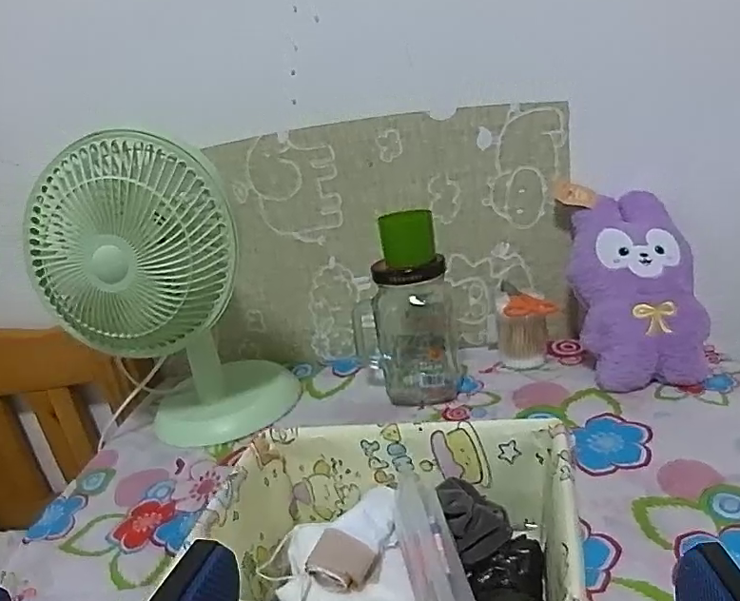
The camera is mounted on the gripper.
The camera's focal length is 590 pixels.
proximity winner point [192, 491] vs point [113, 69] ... point [192, 491]
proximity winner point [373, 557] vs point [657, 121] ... point [373, 557]
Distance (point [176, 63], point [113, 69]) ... 9 cm
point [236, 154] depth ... 67 cm
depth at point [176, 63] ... 64 cm
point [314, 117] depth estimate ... 64 cm
